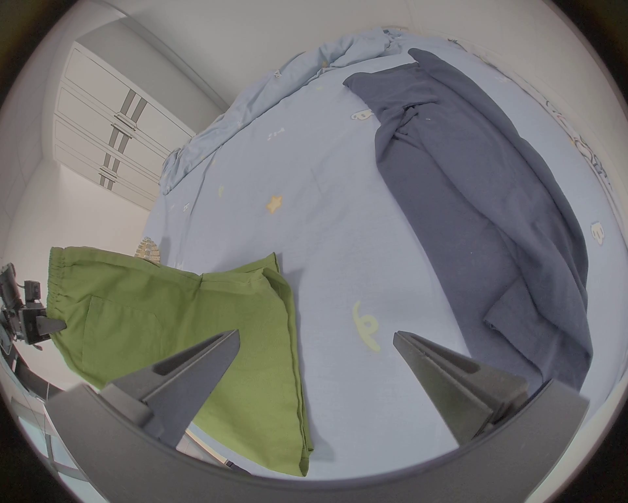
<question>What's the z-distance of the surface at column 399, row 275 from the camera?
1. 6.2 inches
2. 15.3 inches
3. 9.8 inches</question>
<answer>1.</answer>
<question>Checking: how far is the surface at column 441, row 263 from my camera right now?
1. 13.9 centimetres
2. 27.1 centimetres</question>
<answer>1.</answer>
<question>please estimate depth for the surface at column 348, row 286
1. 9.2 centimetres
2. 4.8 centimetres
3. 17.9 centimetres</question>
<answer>3.</answer>
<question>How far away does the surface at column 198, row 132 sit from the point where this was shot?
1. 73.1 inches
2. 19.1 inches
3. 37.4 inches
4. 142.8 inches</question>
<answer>3.</answer>
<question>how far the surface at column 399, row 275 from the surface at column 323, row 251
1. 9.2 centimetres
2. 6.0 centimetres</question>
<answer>1.</answer>
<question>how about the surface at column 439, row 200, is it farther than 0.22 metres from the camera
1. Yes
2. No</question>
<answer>2.</answer>
